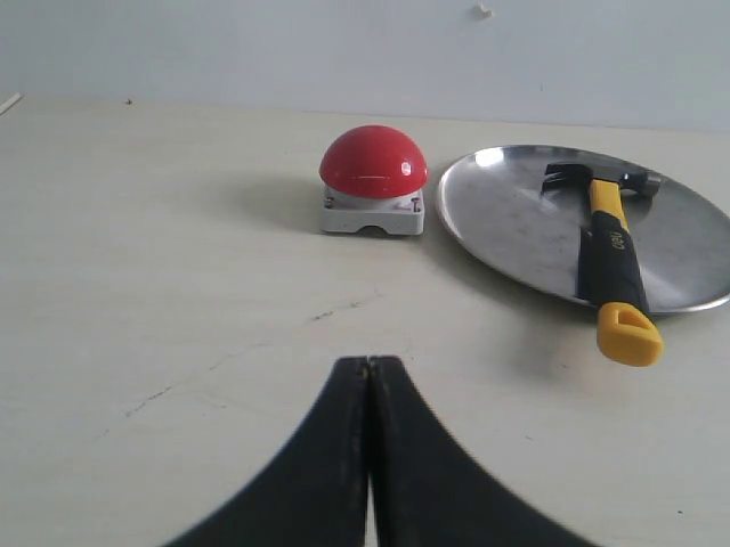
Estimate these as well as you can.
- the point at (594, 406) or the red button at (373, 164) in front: the point at (594, 406)
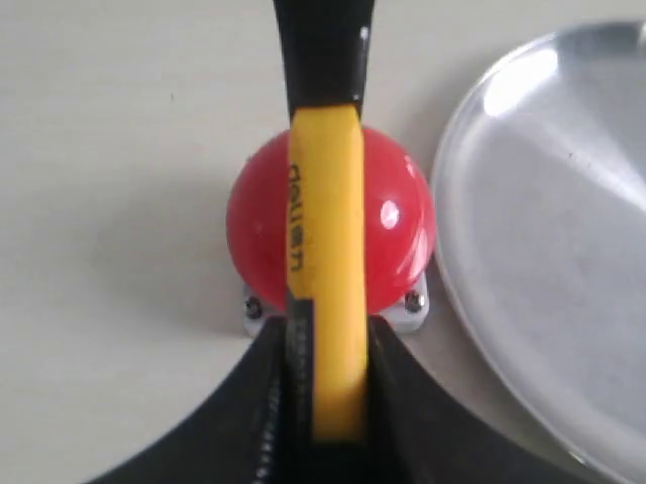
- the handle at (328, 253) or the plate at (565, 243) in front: the handle
